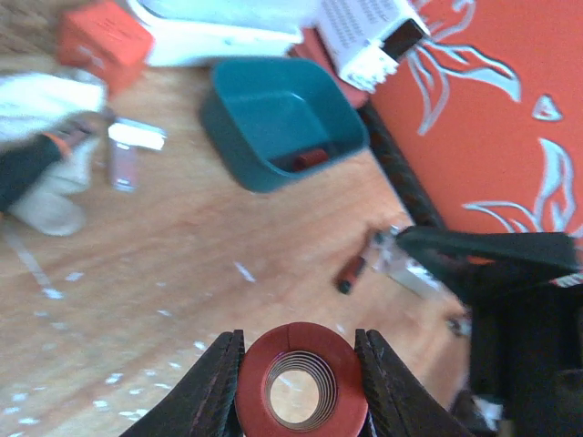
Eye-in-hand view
What's the camera depth reading for the point at (383,230)?
Options: 83.0 centimeters | 126.3 centimeters | 54.6 centimeters
-> 54.6 centimeters
what depth is the point at (357,208) at
Options: 18.3 centimeters | 32.1 centimeters | 56.3 centimeters | 98.9 centimeters
-> 56.3 centimeters
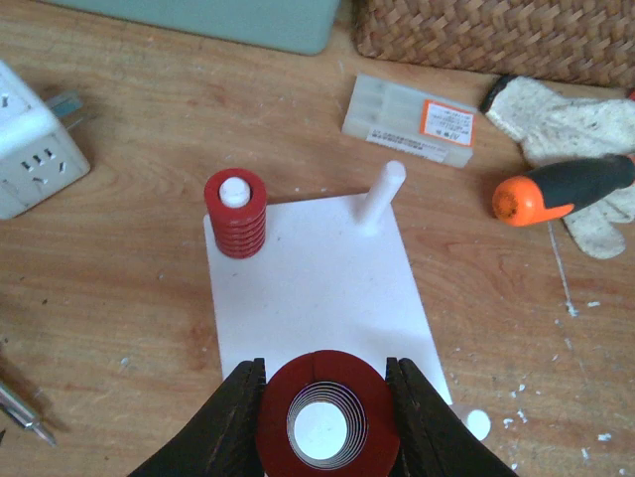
What's the camera depth reading for the point at (610,369)?
Options: 25.1 centimeters | 46.3 centimeters | 13.6 centimeters
-> 25.1 centimeters
what depth is the point at (594,252) at
Options: 27.8 centimeters | 12.9 centimeters
-> 27.8 centimeters
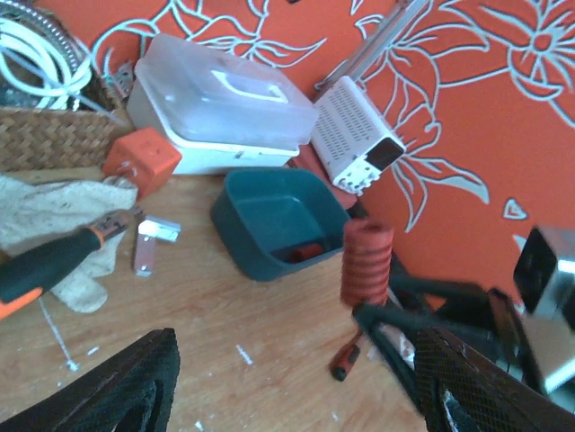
What's the camera depth reading for the point at (429,211)?
Options: 46.0 centimeters | 72.2 centimeters | 113.3 centimeters
-> 72.2 centimeters
what depth is the point at (347,392) at
Options: 10.7 centimeters | 46.3 centimeters | 22.3 centimeters | 96.2 centimeters
-> 46.3 centimeters
